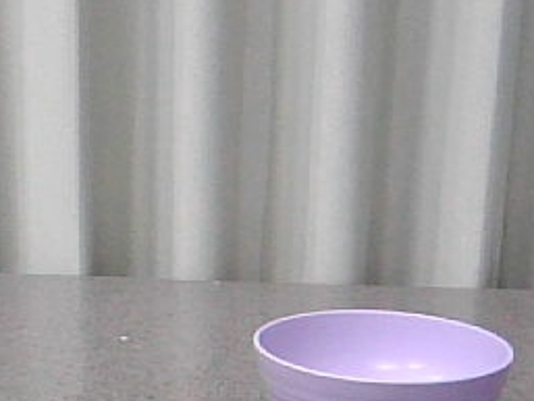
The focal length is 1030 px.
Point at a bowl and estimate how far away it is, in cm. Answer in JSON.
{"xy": [372, 385], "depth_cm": 48.2}
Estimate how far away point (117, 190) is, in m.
0.965
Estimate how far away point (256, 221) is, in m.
0.964
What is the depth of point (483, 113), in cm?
89.8
